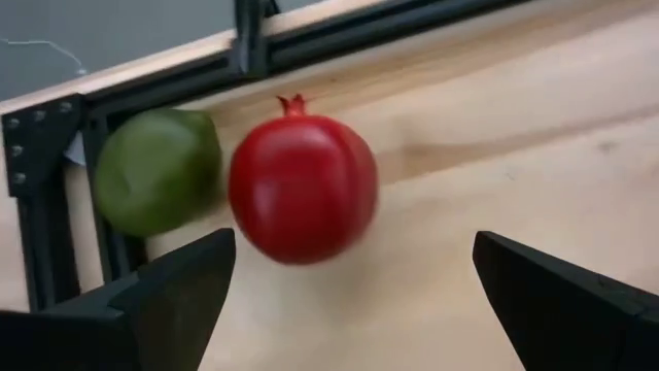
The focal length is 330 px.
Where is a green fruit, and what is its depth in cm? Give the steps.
Location: (160, 169)
Edges: (92, 188), (222, 155)
Size in pixels = sqrt((222 - 92)^2 + (188 - 155)^2) = 134 px
Physical size ≈ 8.4 cm
Distance = focal length * physical size / size in pixels = 330 * 8.4 / 134 = 20.7 cm
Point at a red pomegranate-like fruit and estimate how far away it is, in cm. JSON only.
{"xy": [302, 190], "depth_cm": 16.1}
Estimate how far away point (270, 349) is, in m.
0.218
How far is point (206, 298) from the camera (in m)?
0.086
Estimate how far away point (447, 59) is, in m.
0.226
